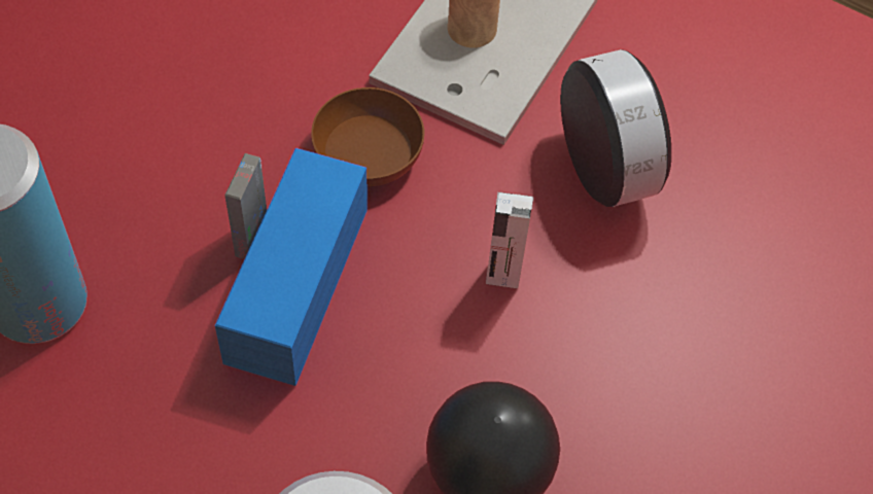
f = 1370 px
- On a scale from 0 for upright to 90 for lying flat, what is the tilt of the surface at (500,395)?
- 63 deg
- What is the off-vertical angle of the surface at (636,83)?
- 85 deg
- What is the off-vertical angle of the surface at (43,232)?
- 0 deg
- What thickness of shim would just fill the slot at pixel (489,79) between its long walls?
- 0.7 centimetres
